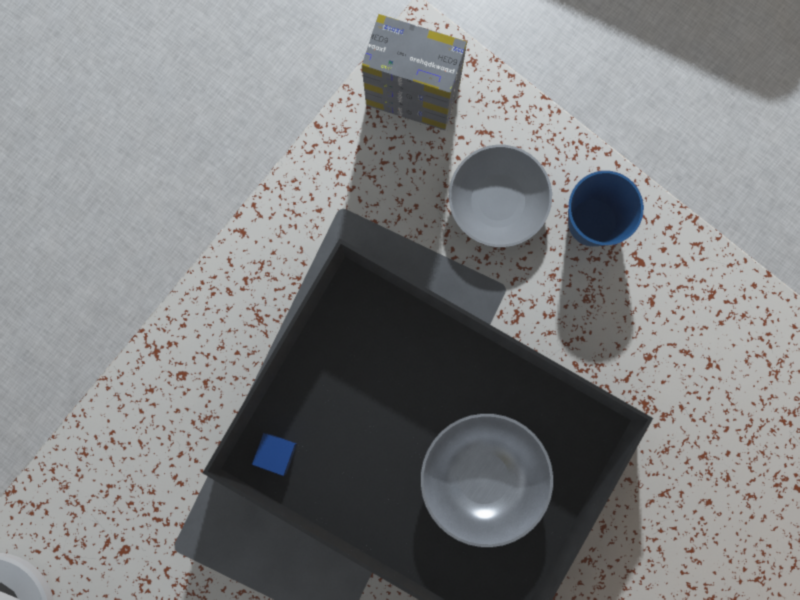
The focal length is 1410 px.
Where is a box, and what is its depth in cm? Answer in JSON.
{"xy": [412, 71], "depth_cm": 151.9}
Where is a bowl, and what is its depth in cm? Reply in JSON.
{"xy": [486, 480], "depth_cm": 165.8}
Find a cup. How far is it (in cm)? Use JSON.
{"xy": [604, 209], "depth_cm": 169.1}
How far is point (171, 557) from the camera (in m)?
1.658
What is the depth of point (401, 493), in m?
1.661
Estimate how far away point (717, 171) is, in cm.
234.8
